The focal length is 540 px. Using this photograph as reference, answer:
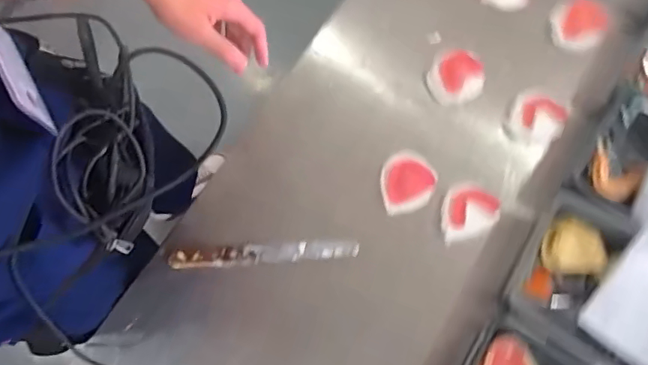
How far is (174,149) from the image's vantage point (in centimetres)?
107.4

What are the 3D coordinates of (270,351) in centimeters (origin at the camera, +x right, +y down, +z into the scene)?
(-7.3, 22.9, 73.2)

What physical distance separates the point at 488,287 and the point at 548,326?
0.315 feet

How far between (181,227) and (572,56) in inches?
25.96

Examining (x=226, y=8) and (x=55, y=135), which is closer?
(x=55, y=135)

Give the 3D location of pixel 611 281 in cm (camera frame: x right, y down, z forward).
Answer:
(35.2, 12.1, 65.7)

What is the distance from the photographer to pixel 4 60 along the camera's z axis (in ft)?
1.302

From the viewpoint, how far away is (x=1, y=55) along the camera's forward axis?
0.397 meters

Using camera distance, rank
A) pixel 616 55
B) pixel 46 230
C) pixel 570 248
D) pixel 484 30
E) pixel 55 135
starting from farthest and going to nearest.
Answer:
pixel 484 30 → pixel 616 55 → pixel 570 248 → pixel 46 230 → pixel 55 135

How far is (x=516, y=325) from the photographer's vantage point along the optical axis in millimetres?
660

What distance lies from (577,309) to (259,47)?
497 millimetres

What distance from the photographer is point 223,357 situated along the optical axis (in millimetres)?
722

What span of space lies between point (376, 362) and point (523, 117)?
386 millimetres

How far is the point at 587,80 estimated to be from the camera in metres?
0.851

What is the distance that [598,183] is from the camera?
2.279 ft

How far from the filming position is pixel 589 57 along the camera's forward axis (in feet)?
2.767

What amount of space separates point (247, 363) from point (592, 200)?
49.3 cm

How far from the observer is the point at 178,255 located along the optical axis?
0.686m

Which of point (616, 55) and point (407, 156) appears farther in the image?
point (616, 55)

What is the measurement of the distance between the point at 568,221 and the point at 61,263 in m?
0.580

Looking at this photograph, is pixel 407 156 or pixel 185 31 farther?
pixel 407 156

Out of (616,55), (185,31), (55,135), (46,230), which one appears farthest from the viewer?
(616,55)

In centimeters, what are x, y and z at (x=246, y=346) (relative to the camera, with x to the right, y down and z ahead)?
(-10.6, 22.4, 73.4)
